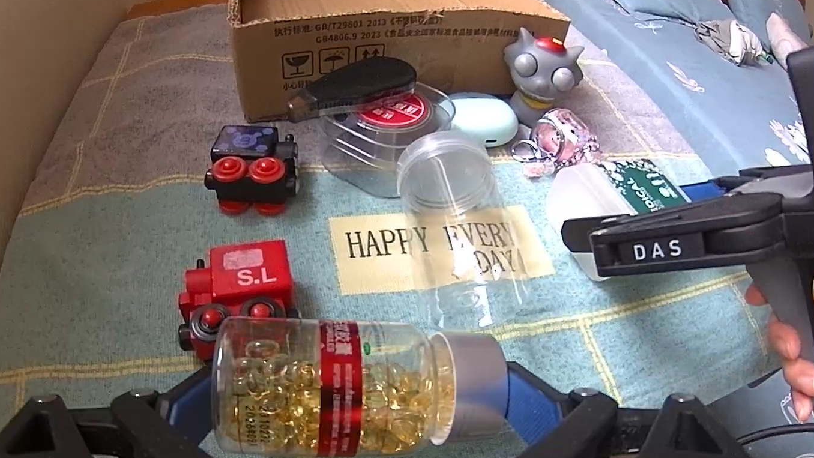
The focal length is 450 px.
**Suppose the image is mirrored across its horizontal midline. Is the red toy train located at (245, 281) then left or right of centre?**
left

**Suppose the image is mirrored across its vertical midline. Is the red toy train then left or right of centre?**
right

